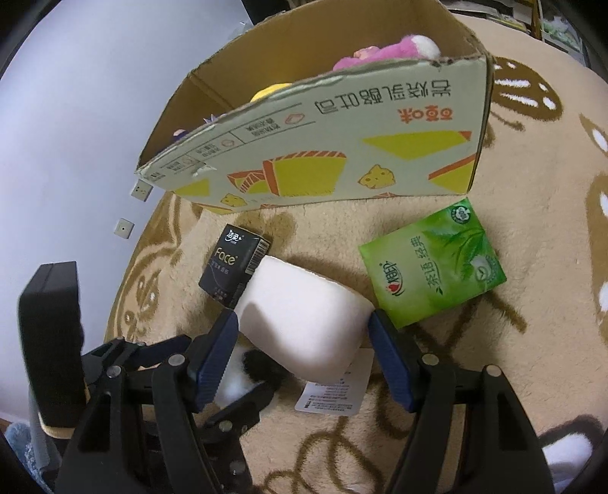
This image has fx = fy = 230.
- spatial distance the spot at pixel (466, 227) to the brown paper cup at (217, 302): Not found
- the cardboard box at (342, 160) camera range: 12 centimetres
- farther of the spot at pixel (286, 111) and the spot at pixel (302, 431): The spot at pixel (302, 431)
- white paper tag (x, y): (336, 388)
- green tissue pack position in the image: (433, 266)
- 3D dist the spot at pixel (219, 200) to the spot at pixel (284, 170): 9 centimetres
